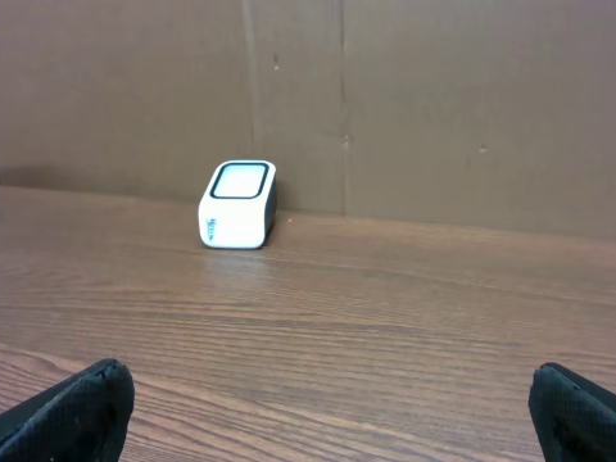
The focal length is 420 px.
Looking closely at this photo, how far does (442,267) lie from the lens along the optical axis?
1.626 feet

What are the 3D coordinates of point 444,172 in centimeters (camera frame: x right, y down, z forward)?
(19.4, -8.3, 57.8)

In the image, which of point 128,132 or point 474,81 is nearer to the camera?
point 474,81

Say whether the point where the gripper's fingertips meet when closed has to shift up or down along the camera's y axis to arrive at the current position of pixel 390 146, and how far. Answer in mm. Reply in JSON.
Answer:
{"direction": "up", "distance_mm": 155}

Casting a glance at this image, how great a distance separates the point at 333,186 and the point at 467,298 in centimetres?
28.5

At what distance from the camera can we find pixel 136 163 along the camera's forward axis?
76.1 centimetres

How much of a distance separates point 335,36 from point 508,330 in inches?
16.70

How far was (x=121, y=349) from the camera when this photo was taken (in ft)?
1.291

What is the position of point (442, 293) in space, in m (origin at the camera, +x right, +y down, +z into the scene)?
(0.147, 0.068, 0.447)

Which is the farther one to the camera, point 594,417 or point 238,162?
point 238,162

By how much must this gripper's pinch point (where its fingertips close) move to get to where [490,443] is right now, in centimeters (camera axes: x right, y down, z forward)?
(12.1, 11.3, 18.5)

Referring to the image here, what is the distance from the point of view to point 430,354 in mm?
362

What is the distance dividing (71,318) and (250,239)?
0.716 ft

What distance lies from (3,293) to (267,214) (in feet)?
1.040

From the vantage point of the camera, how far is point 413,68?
1.764 ft

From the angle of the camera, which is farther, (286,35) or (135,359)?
(286,35)

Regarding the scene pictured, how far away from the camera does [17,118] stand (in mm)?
818

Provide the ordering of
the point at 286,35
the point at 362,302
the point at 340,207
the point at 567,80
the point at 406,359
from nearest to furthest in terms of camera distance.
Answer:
the point at 406,359 → the point at 362,302 → the point at 567,80 → the point at 286,35 → the point at 340,207

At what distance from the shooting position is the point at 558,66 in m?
0.480

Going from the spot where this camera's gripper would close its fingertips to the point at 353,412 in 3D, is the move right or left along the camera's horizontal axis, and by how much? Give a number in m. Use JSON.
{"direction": "right", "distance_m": 0.029}

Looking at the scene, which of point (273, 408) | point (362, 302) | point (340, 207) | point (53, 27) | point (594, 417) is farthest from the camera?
point (53, 27)

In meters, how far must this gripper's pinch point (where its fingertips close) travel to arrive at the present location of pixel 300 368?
0.276

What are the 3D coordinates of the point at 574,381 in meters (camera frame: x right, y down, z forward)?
(0.051, 0.029, 0.077)

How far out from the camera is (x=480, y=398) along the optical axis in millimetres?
314

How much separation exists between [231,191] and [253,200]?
3.8 centimetres

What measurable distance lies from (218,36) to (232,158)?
7.15 inches

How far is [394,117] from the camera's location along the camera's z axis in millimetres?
571
